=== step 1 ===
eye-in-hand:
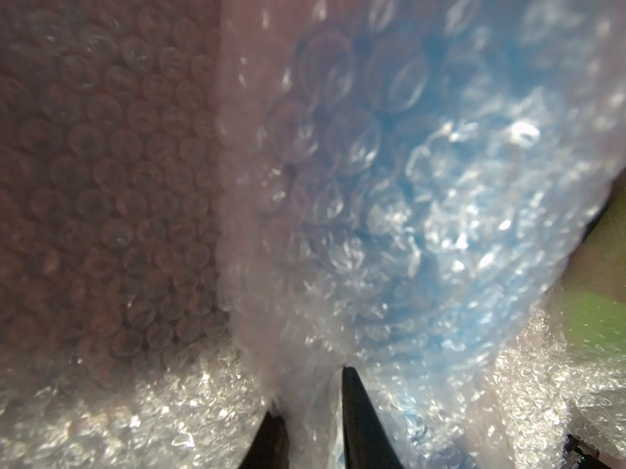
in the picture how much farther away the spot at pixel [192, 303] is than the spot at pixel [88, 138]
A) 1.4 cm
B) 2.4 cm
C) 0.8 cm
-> B)
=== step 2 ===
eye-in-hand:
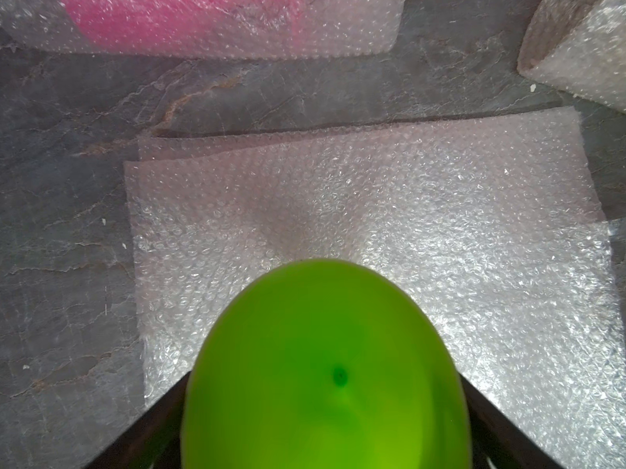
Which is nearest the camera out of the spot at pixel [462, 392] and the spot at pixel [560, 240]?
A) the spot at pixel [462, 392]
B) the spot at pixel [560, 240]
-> A)
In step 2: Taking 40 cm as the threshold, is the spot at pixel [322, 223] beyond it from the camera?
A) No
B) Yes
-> A)
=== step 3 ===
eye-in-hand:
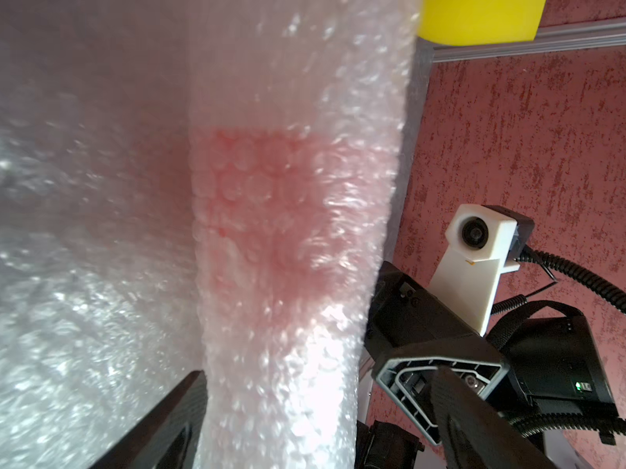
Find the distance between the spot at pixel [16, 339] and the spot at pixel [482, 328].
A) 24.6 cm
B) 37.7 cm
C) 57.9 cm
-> A)
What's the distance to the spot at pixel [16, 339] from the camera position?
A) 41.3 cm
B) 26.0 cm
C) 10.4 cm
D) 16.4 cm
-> C)
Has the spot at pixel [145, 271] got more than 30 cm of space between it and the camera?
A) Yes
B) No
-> B)
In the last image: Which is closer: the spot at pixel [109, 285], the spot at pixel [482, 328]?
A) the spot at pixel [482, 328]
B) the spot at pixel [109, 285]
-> B)
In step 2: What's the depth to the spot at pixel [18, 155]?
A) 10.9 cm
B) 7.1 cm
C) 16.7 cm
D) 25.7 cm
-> D)
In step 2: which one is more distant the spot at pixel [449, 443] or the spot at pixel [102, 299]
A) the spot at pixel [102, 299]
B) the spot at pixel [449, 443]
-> A)
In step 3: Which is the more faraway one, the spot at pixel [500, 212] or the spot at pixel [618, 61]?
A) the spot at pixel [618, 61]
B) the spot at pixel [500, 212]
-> A)
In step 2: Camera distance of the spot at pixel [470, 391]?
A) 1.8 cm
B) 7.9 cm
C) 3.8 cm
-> B)
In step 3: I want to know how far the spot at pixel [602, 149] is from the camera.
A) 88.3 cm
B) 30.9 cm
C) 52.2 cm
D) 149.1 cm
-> C)
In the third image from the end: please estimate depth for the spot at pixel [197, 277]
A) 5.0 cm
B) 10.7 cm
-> B)
